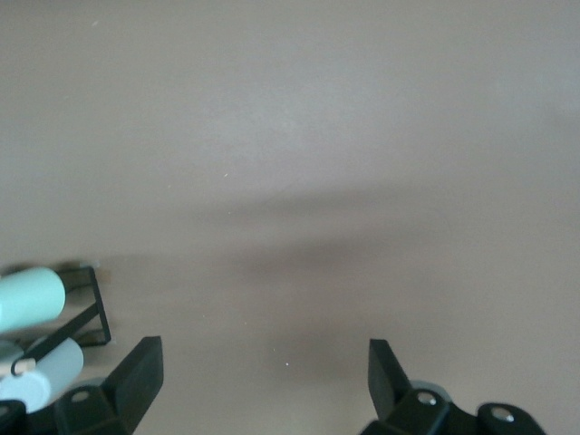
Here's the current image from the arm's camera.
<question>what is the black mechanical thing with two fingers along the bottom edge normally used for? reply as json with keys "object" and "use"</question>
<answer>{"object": "robot gripper", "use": "grasping and moving objects"}</answer>
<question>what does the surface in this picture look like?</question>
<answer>a smooth, plain greyish surface</answer>
<question>Which one's further back, the mint cup at column 32, row 299 or the spot at pixel column 133, row 316?</question>
<answer>The spot at pixel column 133, row 316</answer>
<question>Measure the mint cup at column 32, row 299 to the spot at pixel column 369, row 130, straight line. Answer in mm.</question>
<answer>Approximately 505 mm</answer>
<question>Report the depth value at the spot at pixel column 369, row 130. Answer in mm.</question>
<answer>Approximately 522 mm</answer>
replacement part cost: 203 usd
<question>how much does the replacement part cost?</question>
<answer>203 usd</answer>
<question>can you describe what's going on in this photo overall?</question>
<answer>it's a view from a gripper looking at a mostly empty, smooth grey surface with soft reflections. at the left edge there's a black rack-like frame with pale mint rounded items in it. black gripper fingers poke in from the bottom.</answer>
